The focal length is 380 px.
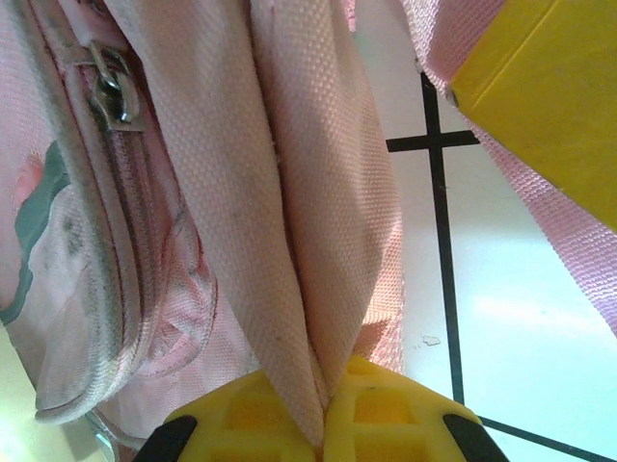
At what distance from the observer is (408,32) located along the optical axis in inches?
3.95

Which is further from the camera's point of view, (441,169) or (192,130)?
(441,169)

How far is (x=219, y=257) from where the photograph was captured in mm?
69

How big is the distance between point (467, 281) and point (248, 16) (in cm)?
9.5

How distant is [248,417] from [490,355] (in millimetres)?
88

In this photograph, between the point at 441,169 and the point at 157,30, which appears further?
the point at 441,169

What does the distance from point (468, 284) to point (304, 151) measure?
2.95 inches

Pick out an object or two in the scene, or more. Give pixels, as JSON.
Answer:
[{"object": "pink strap", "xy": [540, 192]}, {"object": "yellow slab", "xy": [549, 96]}]

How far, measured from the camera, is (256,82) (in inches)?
2.76

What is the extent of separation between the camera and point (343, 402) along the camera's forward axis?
6.8cm

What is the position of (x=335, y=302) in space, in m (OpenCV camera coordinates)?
(0.005, 0.013, 0.075)

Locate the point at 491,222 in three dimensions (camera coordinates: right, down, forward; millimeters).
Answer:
(51, -3, 106)

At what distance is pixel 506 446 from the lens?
0.435 feet

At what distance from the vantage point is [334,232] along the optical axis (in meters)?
0.074

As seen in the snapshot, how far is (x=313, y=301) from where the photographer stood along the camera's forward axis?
75 millimetres

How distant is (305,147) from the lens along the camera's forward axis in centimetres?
7.2

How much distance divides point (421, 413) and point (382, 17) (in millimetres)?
97
